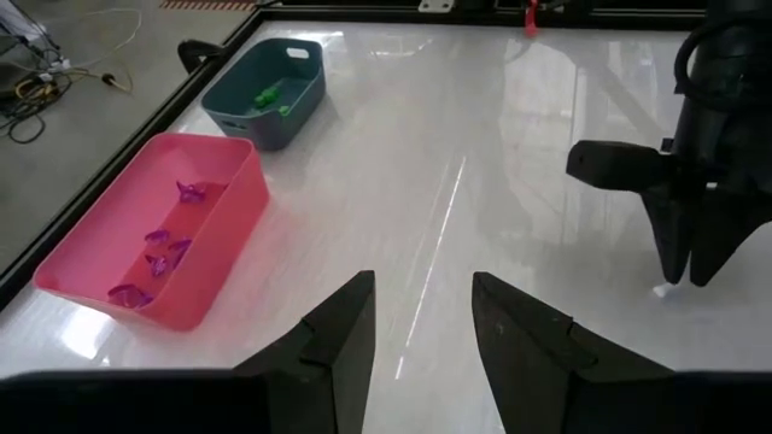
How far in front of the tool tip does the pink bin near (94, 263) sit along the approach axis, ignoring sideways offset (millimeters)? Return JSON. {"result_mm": 222}
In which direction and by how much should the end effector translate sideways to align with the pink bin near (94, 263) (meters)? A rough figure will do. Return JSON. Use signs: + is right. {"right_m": -0.28}
